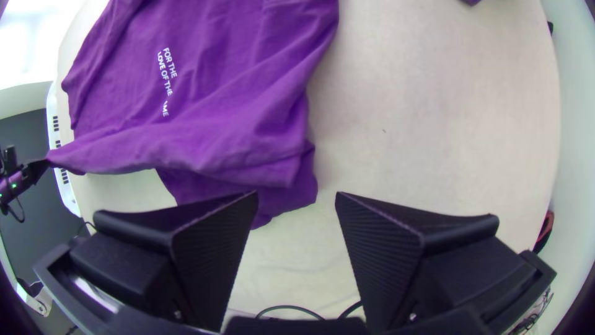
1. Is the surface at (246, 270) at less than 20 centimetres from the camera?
No.
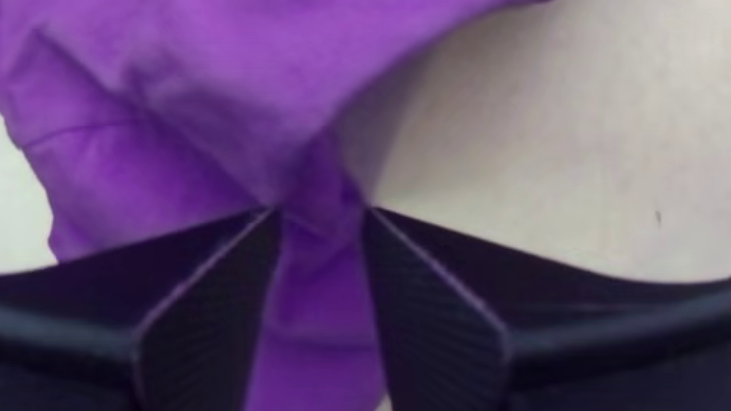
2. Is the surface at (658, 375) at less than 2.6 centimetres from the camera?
No.
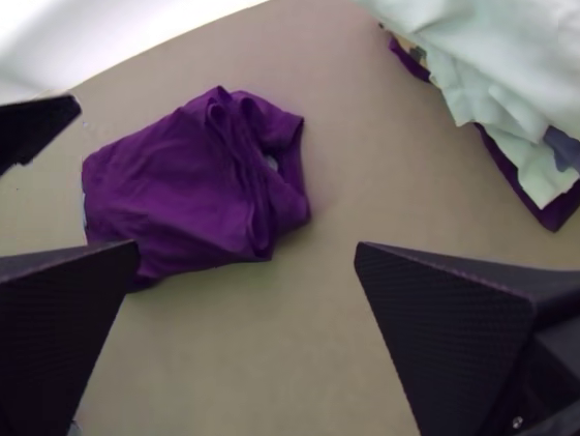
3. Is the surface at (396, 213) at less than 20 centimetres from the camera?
No.
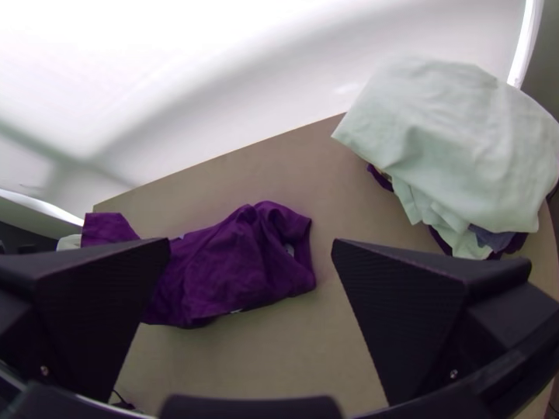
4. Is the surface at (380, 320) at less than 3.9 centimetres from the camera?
No.
